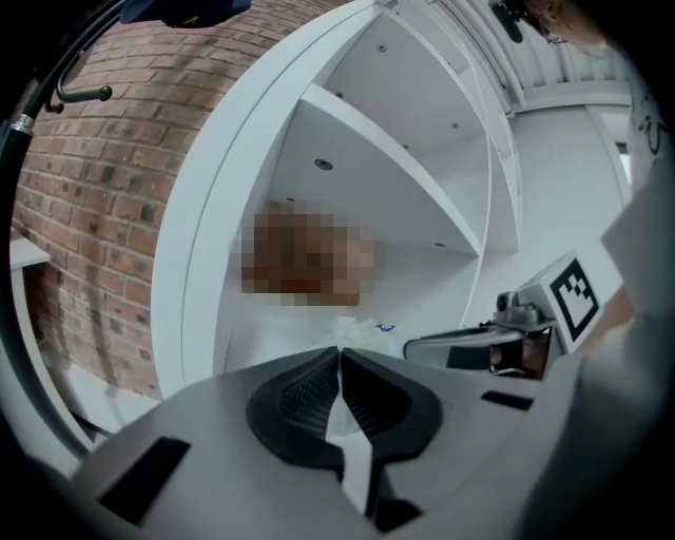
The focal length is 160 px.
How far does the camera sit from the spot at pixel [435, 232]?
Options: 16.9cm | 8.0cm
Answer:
16.9cm
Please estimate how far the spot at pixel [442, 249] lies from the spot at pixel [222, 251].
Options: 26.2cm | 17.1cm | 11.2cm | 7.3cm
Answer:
26.2cm
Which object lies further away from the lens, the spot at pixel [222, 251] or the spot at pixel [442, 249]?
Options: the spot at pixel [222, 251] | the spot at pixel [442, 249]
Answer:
the spot at pixel [442, 249]
